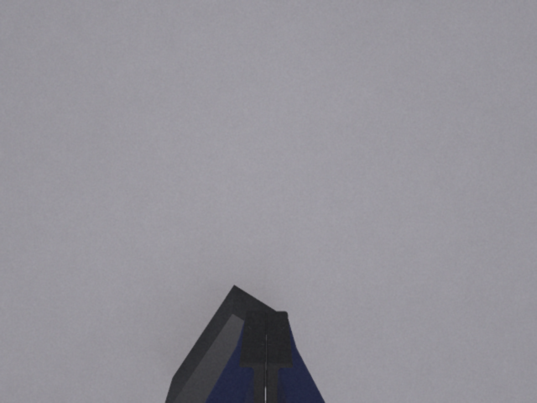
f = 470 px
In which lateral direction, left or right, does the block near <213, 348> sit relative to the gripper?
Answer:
Left
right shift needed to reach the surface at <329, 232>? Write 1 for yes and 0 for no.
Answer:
1
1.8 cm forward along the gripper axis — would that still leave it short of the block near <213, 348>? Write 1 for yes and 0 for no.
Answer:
1
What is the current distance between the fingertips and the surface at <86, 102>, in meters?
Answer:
Roughly 0.143 m
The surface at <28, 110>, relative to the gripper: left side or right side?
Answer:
Left
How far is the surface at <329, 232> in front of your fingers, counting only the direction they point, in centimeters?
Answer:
Roughly 8.0 cm
